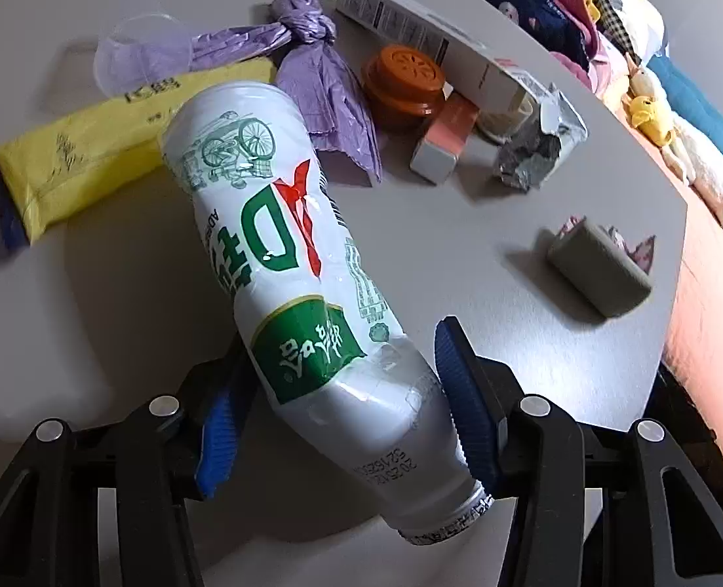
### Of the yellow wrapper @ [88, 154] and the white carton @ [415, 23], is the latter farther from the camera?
yes

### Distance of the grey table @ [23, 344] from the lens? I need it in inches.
3.8

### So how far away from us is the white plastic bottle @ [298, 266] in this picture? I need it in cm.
9.0

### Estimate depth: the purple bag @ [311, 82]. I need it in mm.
161

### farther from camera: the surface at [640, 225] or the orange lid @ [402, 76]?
surface at [640, 225]

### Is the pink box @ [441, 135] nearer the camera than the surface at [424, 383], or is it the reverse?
surface at [424, 383]

